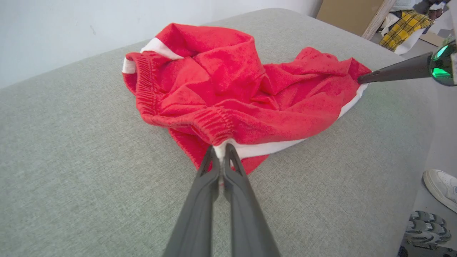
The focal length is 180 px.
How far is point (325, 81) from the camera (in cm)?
24.5
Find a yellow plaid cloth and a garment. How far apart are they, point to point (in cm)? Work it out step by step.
Yellow plaid cloth: pixel (413, 21), depth ≈ 83.9 cm
Garment: pixel (262, 96), depth ≈ 20.9 cm
Gap in the image plane ≈ 107.8 cm
Depth gap = 83.9 − 20.9 = 63.0 cm
Straight-line distance = √(gap in the image plane² + depth gap²) = √(107.8² + 63.0²) = 124.9 cm
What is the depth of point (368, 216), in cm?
16.0
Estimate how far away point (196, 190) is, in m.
0.071
